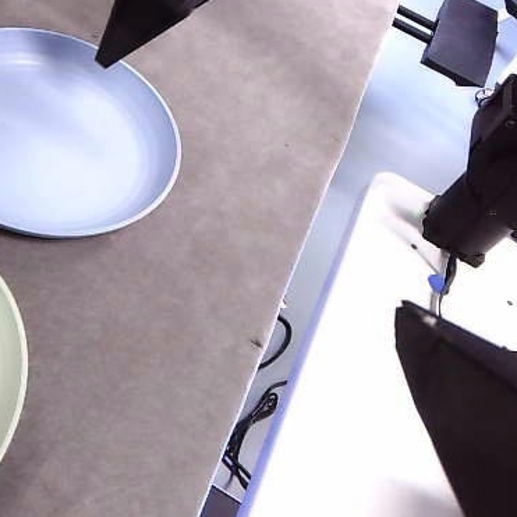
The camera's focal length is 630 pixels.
Q1. Where would you grab the blue plate located at (50, 144), its left or right side, to pull it in toward the middle of the image?
A1. right

Q2. The blue plate located at (50, 144) would linger in the frame longest under a pan in which direction, right or left?
A2. left

